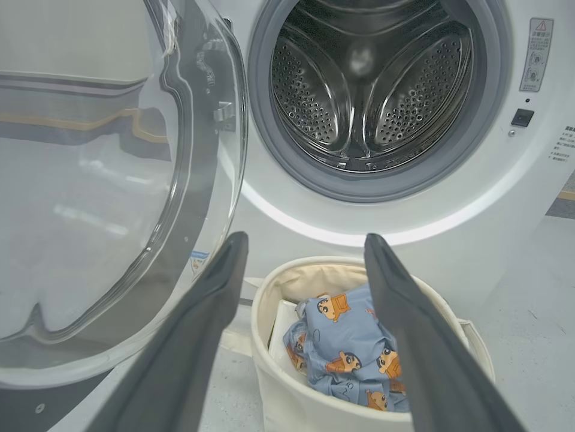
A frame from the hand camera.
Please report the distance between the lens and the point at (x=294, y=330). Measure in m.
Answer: 0.486 m
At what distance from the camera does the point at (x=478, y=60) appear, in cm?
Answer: 33.1 cm
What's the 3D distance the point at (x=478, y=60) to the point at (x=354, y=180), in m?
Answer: 0.236 m
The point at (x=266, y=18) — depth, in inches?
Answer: 13.5 in
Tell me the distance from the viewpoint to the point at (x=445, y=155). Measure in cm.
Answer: 40.7 cm
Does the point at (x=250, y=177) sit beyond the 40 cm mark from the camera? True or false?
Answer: True
